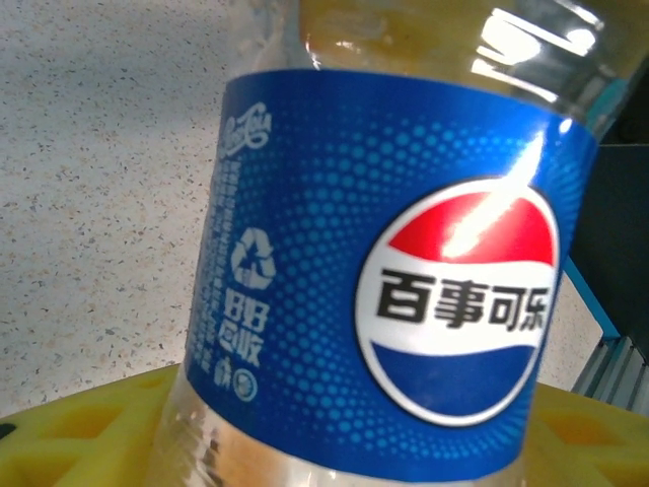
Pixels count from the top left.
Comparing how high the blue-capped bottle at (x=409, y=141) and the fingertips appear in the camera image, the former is higher.
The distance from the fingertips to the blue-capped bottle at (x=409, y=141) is 6.4 cm.
